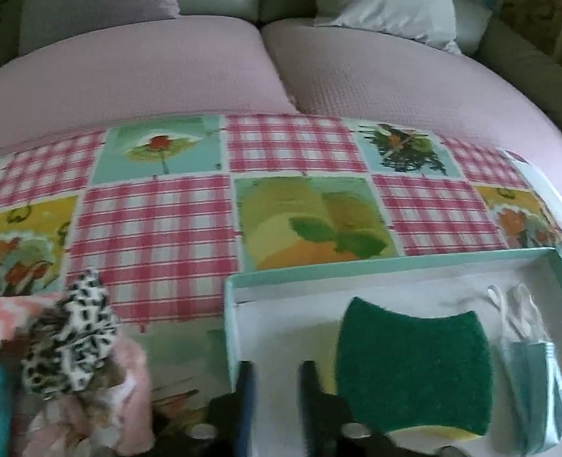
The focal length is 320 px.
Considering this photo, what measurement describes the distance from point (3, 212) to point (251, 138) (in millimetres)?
246

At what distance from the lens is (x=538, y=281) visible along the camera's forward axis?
22.1 cm

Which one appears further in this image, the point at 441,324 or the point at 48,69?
the point at 48,69

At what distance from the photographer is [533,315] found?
19.9 centimetres

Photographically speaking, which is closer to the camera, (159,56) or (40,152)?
(40,152)

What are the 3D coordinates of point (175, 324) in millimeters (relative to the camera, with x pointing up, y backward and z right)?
(-55, -175, -62)

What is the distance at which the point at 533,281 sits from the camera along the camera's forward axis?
0.219m

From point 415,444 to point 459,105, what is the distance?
1.689 feet

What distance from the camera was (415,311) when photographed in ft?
0.629

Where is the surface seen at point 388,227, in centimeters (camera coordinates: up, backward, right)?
(0.2, -24.4, 8.5)

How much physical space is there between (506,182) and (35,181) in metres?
0.513

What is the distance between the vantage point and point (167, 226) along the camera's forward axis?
22.0cm

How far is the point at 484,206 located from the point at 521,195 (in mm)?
89

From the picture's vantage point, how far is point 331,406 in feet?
0.276

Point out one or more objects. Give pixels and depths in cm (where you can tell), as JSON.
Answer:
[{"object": "sofa", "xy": [275, 62]}, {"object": "shallow teal-rimmed white box", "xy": [535, 256], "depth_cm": 21.6}, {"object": "leopard-print scrunchie", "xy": [72, 348], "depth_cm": 9.4}, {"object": "green-and-yellow sponge", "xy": [413, 374], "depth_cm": 13.7}, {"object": "blue face mask", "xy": [535, 390], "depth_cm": 14.0}]

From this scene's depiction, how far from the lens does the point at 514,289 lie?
0.211 m

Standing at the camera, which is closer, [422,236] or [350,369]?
[350,369]

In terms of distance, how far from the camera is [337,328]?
18.1cm
